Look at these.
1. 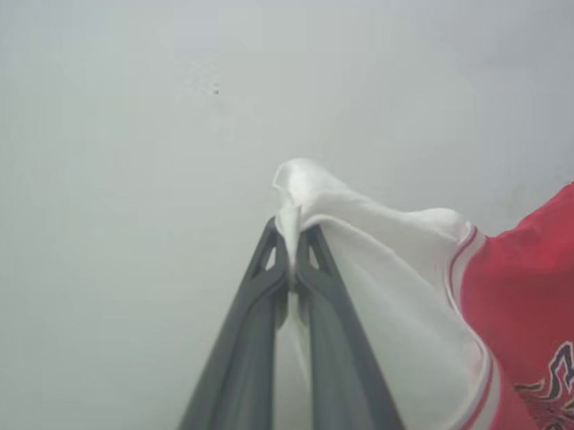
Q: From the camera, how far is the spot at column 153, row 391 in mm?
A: 662
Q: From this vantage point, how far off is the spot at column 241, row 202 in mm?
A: 587
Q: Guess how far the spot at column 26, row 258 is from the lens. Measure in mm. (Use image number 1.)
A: 590
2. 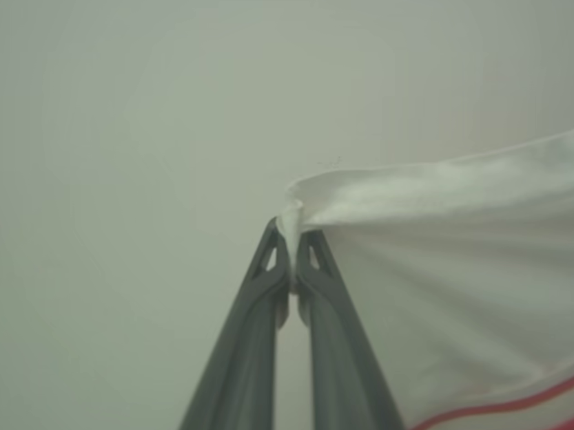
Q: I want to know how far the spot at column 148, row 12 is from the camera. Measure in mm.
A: 293
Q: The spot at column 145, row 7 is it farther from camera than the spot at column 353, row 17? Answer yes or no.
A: no
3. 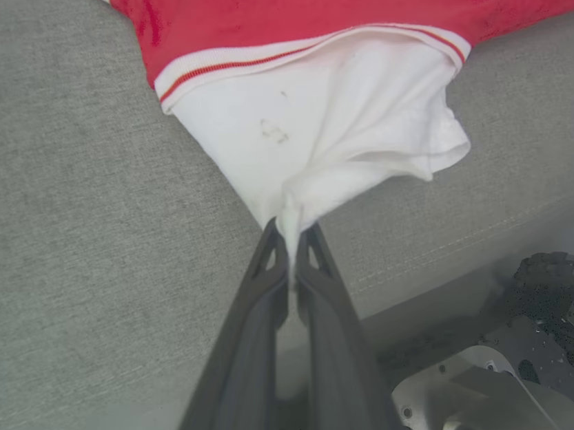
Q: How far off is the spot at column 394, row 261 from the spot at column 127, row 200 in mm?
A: 155
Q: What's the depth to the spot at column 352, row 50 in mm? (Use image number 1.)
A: 570
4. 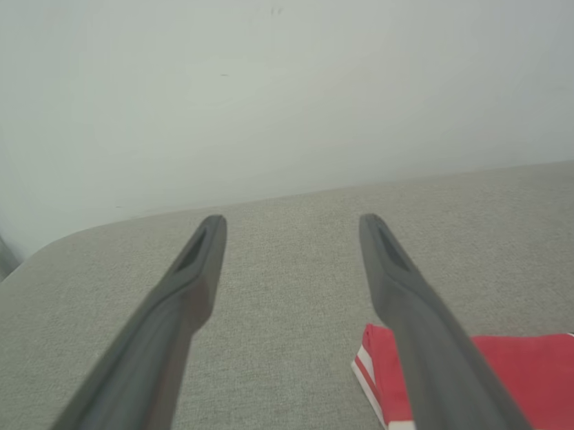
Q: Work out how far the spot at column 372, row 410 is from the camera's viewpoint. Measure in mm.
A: 212
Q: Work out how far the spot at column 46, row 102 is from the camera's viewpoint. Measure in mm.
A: 610
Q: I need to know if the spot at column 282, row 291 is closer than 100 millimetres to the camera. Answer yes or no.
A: no
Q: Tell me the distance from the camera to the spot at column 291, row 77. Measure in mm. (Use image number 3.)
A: 155
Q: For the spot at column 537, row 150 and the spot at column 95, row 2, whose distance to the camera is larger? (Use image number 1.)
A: spot at column 537, row 150
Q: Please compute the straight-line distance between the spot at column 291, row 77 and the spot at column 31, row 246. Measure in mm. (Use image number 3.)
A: 145
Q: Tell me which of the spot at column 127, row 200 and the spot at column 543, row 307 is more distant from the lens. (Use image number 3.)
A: spot at column 543, row 307
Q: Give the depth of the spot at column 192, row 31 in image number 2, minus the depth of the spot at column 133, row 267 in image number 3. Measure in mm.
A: 130
